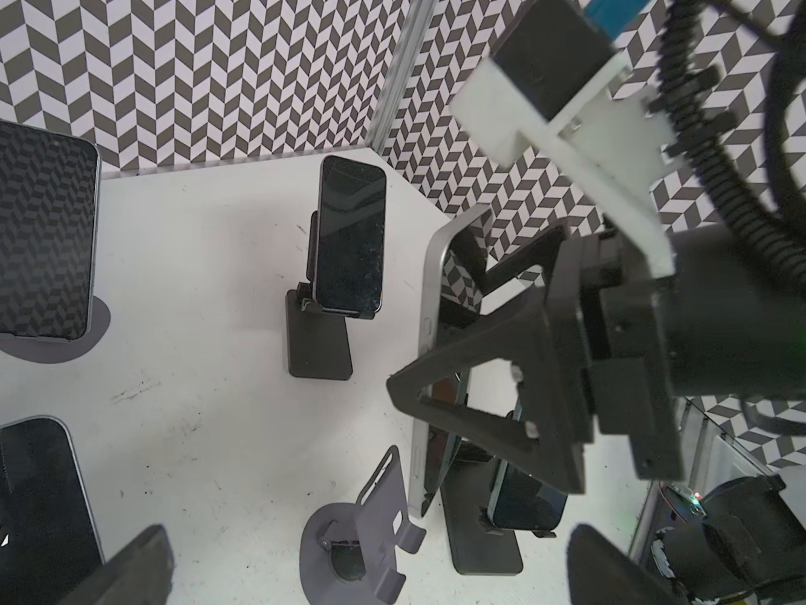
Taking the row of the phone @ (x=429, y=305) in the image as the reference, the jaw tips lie below it.
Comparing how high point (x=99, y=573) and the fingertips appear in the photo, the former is lower.
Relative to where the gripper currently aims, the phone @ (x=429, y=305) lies 1.3 inches right and 0.3 inches up.
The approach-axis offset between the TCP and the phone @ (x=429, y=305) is 3.7 inches.
